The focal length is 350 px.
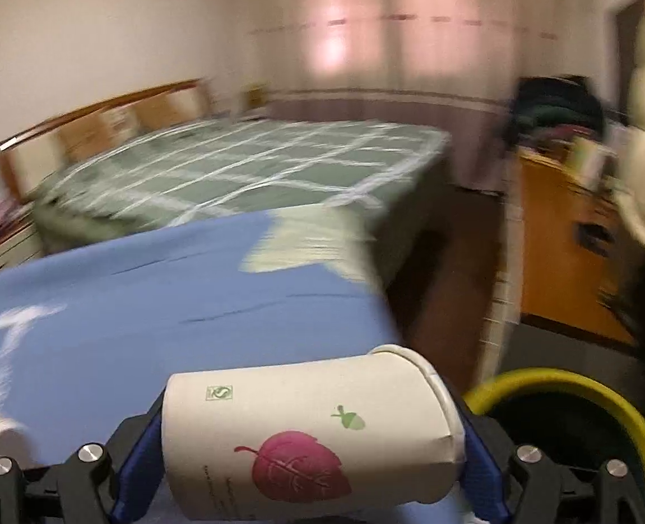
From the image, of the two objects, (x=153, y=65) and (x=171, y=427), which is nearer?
(x=171, y=427)

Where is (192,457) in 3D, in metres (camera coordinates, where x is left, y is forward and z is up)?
(0.034, 0.076, -0.051)

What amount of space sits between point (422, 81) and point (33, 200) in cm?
296.9

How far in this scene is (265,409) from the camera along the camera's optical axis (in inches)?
3.34

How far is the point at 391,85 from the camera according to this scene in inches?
102.69

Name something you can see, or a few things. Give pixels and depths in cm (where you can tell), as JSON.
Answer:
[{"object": "white paper cup", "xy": [312, 442], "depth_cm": 7.9}, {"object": "yellow-rimmed bin", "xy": [609, 430]}, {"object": "wooden desk", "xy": [565, 250], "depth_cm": 69.3}]

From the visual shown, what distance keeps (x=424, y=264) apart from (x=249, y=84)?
263.4 cm

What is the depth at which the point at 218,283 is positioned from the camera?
311 mm

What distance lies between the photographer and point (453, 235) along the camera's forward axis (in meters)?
2.162

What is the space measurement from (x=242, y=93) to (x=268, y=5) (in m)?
1.000

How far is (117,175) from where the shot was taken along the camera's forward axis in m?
1.579

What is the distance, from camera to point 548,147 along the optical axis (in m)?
1.502

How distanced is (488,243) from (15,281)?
7.479 feet

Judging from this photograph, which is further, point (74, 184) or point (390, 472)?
point (74, 184)

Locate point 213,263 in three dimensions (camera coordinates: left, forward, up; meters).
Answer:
(0.109, 0.336, -0.001)

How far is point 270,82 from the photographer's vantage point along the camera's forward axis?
308.6cm

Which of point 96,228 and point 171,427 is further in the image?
point 96,228

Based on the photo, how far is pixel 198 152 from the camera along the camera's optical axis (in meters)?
1.797
